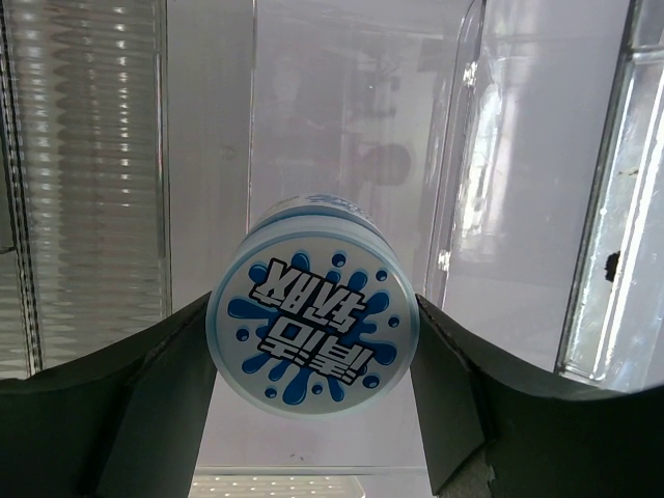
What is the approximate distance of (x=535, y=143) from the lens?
357 mm

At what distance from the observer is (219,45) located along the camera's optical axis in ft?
0.930

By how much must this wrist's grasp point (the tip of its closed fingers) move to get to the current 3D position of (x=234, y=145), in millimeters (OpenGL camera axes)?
(-66, 98, -153)

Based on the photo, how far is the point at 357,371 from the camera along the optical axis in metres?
0.122

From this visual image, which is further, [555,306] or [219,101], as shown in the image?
[555,306]

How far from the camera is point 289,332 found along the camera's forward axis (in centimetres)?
11.7

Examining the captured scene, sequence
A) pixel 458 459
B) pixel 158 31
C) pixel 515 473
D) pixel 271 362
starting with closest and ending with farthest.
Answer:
pixel 515 473 < pixel 458 459 < pixel 271 362 < pixel 158 31

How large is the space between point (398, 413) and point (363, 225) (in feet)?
1.152

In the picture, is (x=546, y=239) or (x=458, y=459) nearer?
(x=458, y=459)

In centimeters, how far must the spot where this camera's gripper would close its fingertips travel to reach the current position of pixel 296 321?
3.4

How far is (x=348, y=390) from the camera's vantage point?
123 mm

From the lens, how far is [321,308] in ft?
0.379

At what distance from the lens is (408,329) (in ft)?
0.389

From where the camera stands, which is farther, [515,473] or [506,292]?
[506,292]

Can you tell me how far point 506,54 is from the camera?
33.0 cm

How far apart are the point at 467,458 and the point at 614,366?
439mm

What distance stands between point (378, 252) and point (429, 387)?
0.130 feet

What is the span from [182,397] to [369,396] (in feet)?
0.178

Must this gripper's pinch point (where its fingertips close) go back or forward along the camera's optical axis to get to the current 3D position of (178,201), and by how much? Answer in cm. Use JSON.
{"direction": "forward", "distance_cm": 15.7}

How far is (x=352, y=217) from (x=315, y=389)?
5.3 centimetres

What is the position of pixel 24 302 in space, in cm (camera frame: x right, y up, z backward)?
(-22.4, -3.4, -29.2)

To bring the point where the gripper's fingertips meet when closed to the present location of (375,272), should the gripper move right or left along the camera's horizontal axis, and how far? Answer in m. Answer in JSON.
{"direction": "right", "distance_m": 0.018}

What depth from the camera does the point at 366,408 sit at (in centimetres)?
12.5

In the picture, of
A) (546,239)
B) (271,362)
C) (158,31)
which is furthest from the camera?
(546,239)

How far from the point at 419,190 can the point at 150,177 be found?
21.3cm

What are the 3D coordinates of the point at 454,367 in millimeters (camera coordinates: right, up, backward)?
(27, -25, -89)

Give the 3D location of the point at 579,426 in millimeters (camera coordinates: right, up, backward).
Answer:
(30, -21, -48)
